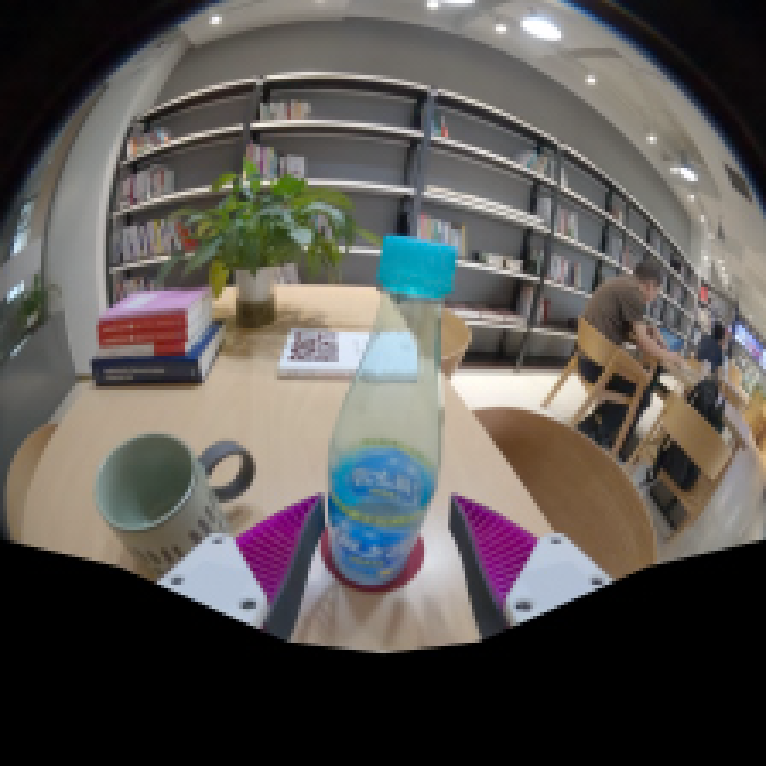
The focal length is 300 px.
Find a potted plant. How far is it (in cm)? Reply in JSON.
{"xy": [258, 227], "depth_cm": 43.2}
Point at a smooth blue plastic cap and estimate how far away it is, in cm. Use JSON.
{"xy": [408, 268], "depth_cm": 10.2}
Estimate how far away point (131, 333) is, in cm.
33.6
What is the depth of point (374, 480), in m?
0.134
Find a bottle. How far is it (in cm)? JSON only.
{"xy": [388, 436], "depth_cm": 12.7}
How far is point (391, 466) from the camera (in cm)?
13.0
